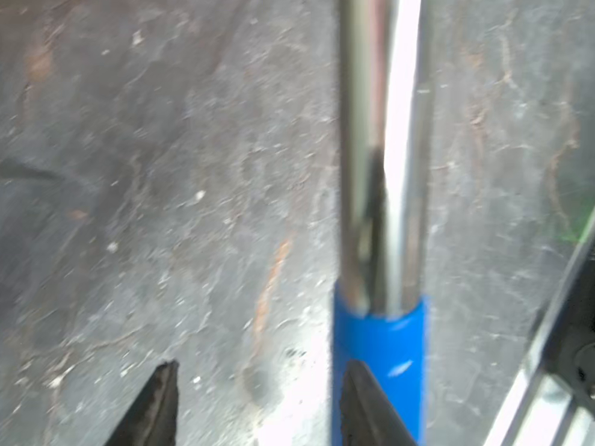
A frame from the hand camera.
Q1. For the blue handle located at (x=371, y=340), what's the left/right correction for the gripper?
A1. right 2.7 centimetres

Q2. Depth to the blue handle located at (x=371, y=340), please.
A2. 9.4 centimetres

